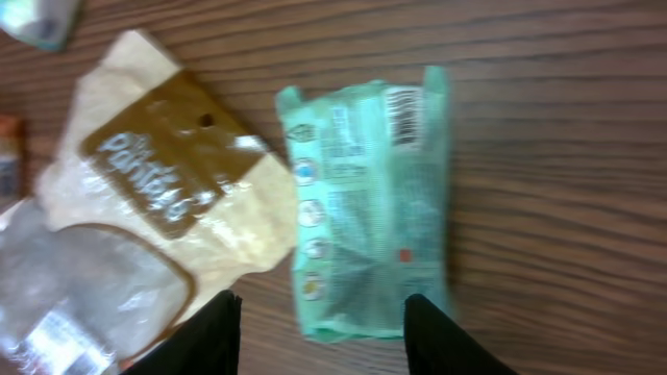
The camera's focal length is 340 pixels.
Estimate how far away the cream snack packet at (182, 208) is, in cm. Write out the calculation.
True span ≈ 13.0 cm
Edges: (72, 108), (252, 271)
Apparent span = √((252 − 72)² + (271 − 108)²) = 243 px
Depth = focal length × true span / apparent span = 340 × 13.0 / 243 = 18.2 cm
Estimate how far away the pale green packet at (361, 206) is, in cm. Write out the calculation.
True span ≈ 6.7 cm
Edges: (298, 212), (446, 199)
Apparent span = √((446 − 298)² + (212 − 199)²) = 149 px
Depth = focal length × true span / apparent span = 340 × 6.7 / 149 = 15.3 cm
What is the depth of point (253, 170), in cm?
17.3
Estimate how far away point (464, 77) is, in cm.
15.4
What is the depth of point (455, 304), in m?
0.16
